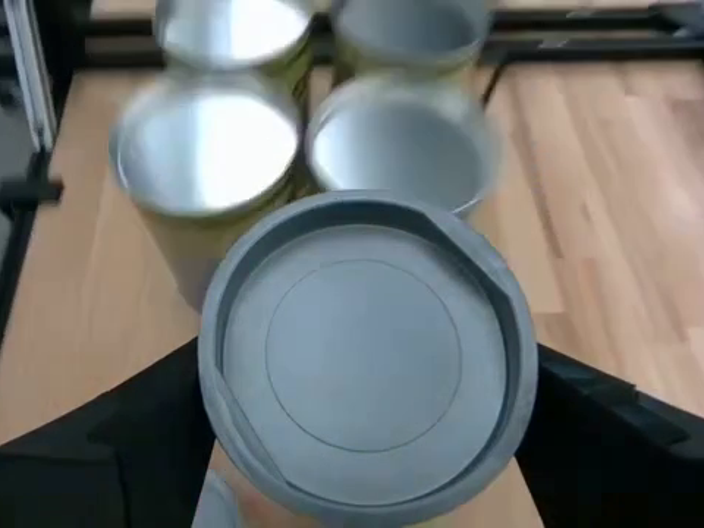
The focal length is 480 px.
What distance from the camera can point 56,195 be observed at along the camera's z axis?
0.419m

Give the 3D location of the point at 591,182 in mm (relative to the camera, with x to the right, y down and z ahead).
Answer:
(239, -81, 491)

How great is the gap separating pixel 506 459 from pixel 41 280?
0.420 metres

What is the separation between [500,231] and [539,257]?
4.1cm

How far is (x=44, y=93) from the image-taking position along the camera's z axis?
0.438 metres

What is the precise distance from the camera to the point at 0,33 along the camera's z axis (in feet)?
1.642

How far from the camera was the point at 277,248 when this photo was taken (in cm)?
9.8

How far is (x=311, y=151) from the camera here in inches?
6.38

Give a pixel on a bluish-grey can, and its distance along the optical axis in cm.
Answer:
(371,352), 9.1 cm

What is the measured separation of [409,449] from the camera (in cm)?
8.3

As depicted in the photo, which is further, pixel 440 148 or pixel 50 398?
pixel 50 398

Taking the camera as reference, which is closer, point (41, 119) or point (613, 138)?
point (41, 119)

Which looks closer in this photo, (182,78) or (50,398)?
(182,78)

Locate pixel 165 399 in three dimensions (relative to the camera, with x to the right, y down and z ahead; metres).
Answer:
(-0.029, 0.021, 0.070)

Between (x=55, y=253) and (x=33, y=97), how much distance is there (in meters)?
0.164

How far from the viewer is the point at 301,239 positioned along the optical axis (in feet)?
0.328

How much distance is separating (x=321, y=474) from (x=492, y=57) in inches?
22.63

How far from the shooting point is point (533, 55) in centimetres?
56.3
